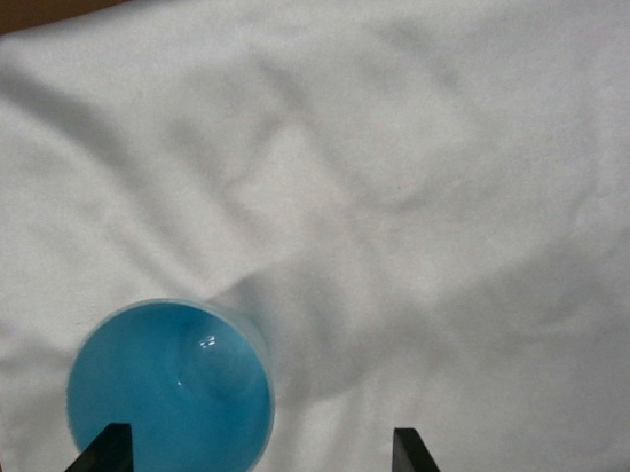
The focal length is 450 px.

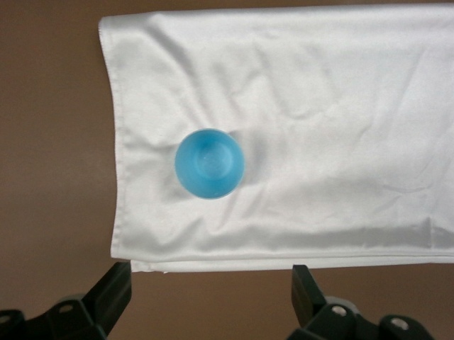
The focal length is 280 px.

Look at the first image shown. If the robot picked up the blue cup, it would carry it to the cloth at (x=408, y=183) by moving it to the right in the frame.
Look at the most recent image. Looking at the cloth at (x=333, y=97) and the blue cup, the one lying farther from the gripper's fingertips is the cloth.
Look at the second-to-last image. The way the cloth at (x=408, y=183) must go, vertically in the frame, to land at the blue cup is down.
